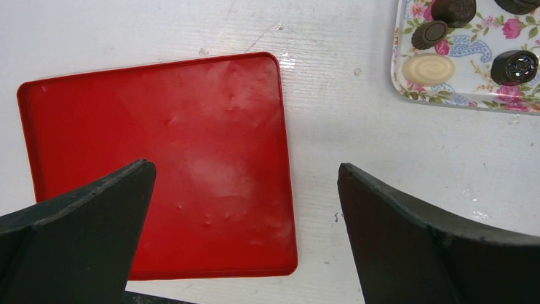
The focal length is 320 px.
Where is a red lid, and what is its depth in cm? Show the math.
Location: (189, 114)
Endpoints: (146, 65), (170, 277)
Span in the image = sqrt((170 - 146)**2 + (277 - 65)**2) = 213 px
Real span ~ 20.6 cm
Depth = focal length * real span / span in the image = 320 * 20.6 / 213 = 30.9 cm
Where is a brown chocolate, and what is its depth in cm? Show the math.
Location: (429, 34)
Endpoints: (424, 23), (434, 44)
Span in the image = sqrt((434 - 424)**2 + (44 - 23)**2) = 23 px
Real span ~ 1.8 cm
Depth = focal length * real span / span in the image = 320 * 1.8 / 23 = 25.0 cm
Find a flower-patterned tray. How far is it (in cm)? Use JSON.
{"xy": [500, 32], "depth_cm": 25.2}
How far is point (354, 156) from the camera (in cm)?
27.9
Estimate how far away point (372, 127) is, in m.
0.275
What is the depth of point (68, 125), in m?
0.305
